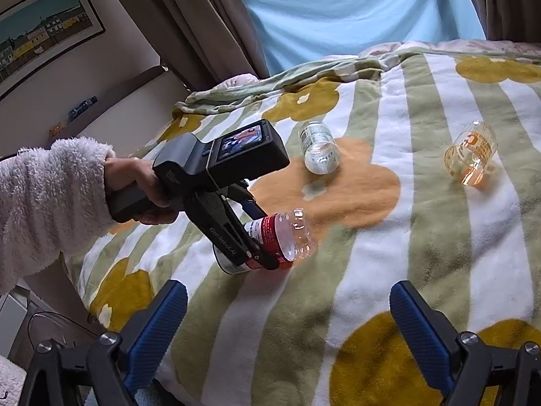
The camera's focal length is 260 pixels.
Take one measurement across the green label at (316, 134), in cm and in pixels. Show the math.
True span ≈ 5.5 cm
Edge pixels: (300, 141), (328, 129)
Span in pixels = √((328 − 300)² + (141 − 129)²) = 30 px
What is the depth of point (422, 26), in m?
0.808
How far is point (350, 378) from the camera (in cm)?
19.9
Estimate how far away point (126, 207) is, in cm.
22.7
